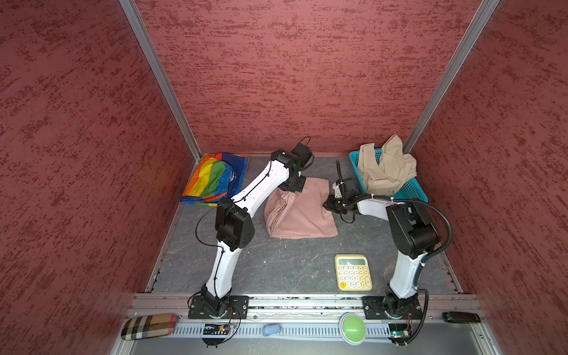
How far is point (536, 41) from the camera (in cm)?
60.0
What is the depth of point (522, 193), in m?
0.630
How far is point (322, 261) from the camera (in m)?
0.864
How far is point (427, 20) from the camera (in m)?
0.773
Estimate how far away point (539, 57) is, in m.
0.593
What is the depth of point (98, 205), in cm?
62.6
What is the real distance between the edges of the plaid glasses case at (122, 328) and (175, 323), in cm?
16.2
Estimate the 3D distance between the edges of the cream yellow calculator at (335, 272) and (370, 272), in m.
0.133
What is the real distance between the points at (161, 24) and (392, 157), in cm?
115.1
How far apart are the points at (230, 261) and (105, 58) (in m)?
0.719
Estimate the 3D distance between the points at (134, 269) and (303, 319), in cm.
62.6
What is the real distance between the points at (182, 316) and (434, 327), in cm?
88.0
